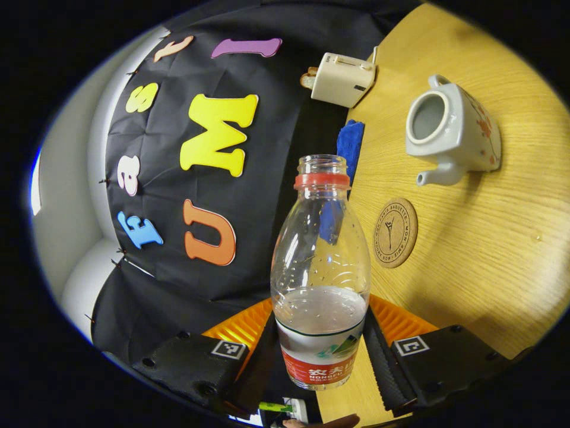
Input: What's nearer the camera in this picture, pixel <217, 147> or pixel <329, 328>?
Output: pixel <329, 328>
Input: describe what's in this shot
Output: A gripper with orange fingers holds a clear plastic bottle by a wooden table with a teapot, a coaster and a small toaster, next to black cloth with colorful letters on it.
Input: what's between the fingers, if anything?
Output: A clear plastic bottle
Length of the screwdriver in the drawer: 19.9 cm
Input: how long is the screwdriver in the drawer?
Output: The screwdriver is 19.9 cm long.
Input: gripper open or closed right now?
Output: Partly closed, gripping something
